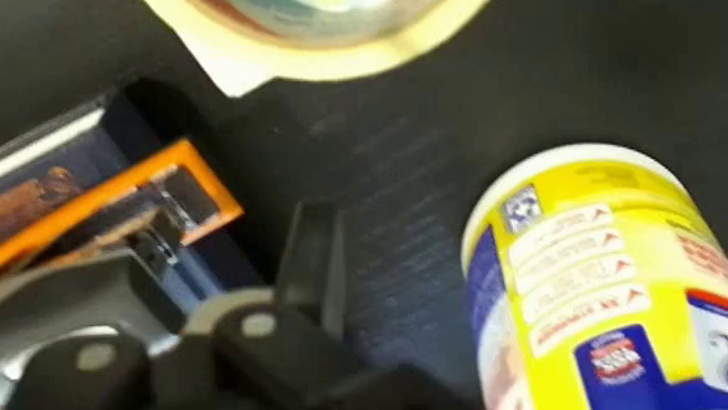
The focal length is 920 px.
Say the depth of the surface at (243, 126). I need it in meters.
0.387 meters.

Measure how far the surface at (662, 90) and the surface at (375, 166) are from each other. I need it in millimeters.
127 millimeters.

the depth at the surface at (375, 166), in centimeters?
39.7 centimeters.

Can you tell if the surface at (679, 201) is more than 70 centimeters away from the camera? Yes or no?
No.

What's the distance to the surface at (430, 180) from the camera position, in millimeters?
401 millimeters.

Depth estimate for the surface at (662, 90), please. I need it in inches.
15.0 inches.

